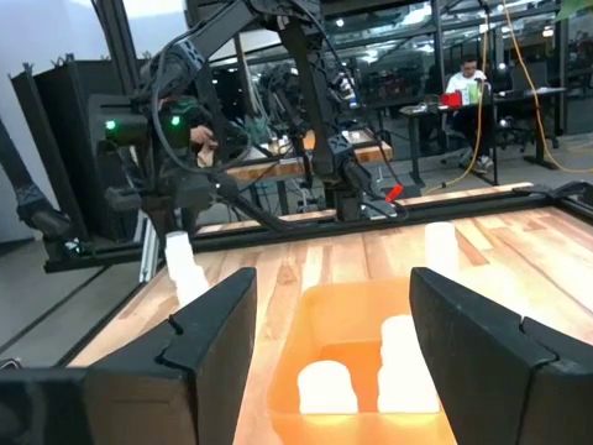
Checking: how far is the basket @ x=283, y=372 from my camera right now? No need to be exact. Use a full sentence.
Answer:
The distance between the lens and the basket @ x=283, y=372 is 30 cm.
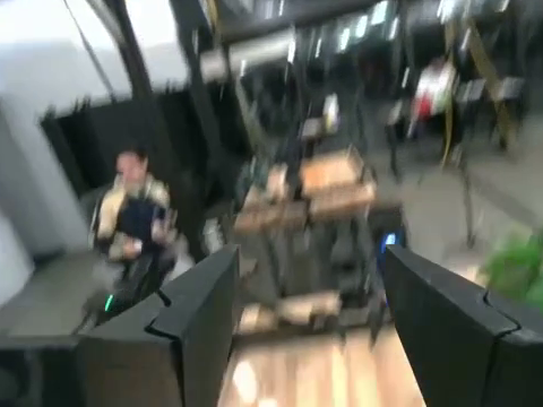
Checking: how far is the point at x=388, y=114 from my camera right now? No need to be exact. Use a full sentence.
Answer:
The distance between the lens and the point at x=388, y=114 is 433 cm.
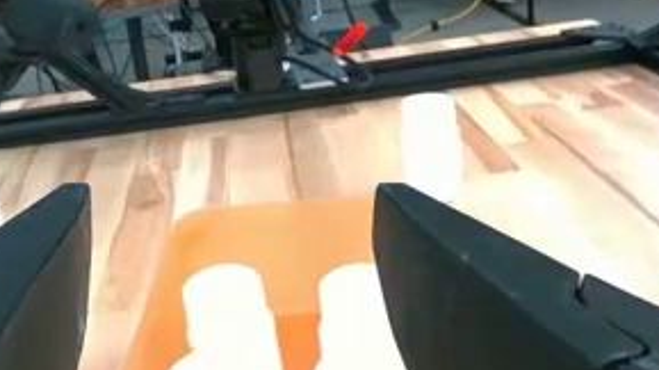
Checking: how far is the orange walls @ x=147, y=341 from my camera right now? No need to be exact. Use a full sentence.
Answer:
The distance between the lens and the orange walls @ x=147, y=341 is 32 cm.
